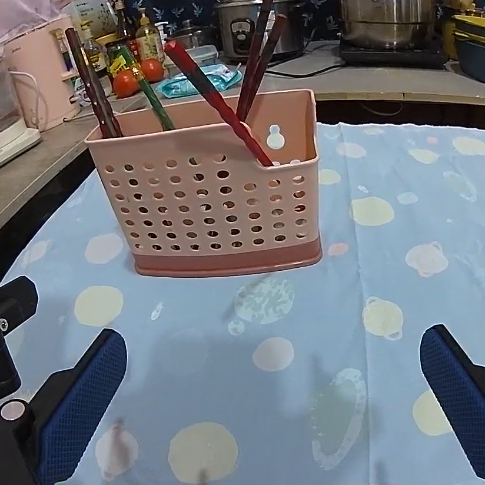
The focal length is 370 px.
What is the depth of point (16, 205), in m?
0.434
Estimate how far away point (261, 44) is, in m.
0.236
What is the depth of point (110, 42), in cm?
101.5
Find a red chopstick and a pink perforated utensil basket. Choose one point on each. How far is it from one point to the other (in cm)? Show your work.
Red chopstick: at (247, 94), depth ≈ 25.9 cm
Pink perforated utensil basket: at (195, 205), depth ≈ 29.1 cm
Difference across the image ≈ 9.2 cm
Depth difference = 29.1 - 25.9 = 3.2 cm
Total distance = √(difference across the image² + depth difference²) = √(9.2² + 3.2²) = 9.7 cm
